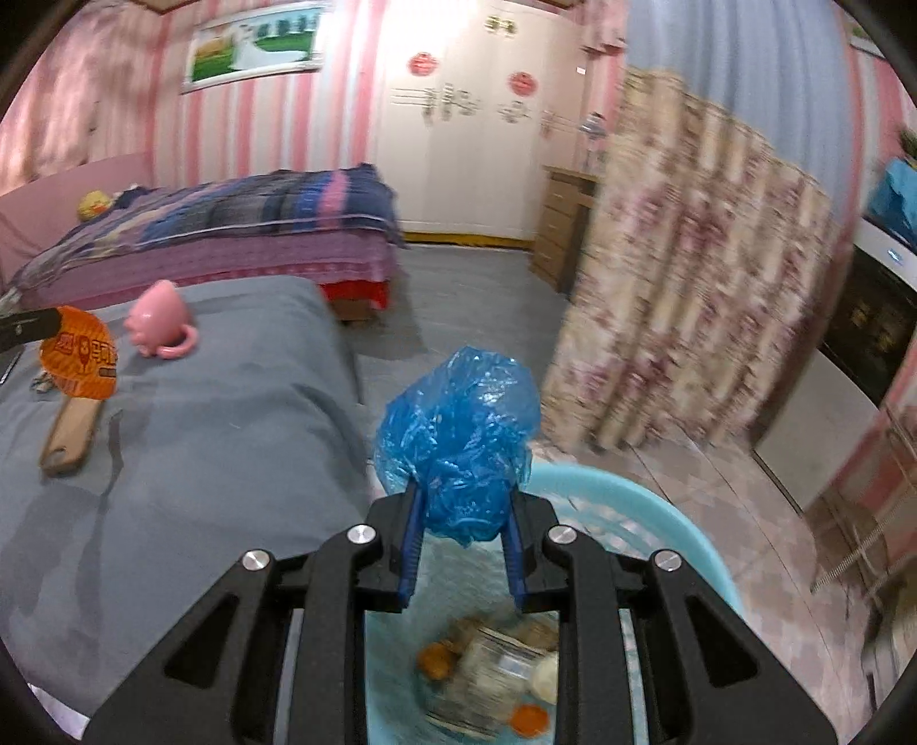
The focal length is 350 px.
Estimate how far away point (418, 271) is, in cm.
199.2
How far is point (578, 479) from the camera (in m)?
0.244
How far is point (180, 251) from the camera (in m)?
0.926
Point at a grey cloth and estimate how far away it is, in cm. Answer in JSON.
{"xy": [230, 449], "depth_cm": 22.6}
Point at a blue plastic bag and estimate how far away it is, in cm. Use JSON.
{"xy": [459, 430], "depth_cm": 11.0}
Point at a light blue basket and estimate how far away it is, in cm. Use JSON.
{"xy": [631, 521], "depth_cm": 23.7}
